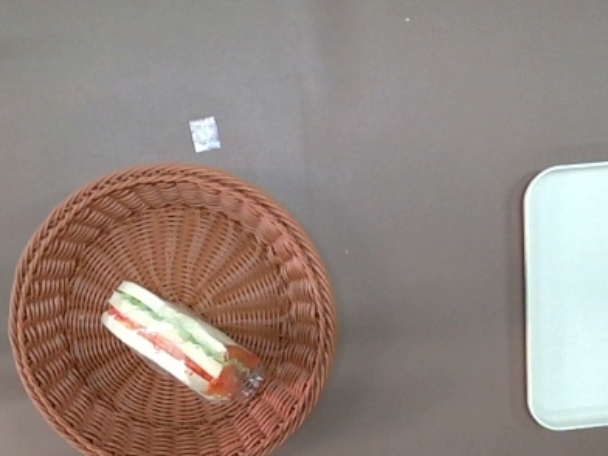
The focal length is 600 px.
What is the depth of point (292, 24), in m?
0.558
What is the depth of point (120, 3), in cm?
55.4
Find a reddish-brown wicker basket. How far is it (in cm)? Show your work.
Location: (65, 258)
Edge pixels: (8, 323), (335, 323)
Apparent size = 335 − 8 = 327 px
True size ≈ 29.6 cm
Depth = focal length × true size ÷ apparent size = 600 × 29.6 ÷ 327 = 54.3 cm
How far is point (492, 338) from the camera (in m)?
0.605
